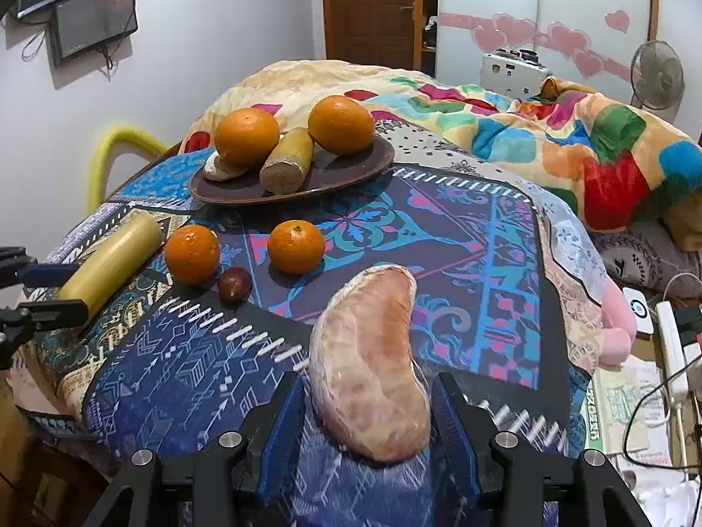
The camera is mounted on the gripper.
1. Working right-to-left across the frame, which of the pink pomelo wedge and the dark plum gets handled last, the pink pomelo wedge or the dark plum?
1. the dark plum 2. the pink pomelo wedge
1
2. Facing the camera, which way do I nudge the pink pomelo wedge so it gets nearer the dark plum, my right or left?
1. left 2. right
2
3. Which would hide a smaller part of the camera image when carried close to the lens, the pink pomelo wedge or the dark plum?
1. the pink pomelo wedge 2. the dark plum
2
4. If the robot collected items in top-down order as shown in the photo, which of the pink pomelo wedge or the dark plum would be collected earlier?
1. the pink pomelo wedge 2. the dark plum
2
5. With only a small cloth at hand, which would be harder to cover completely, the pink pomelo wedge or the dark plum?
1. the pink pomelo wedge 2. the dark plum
1
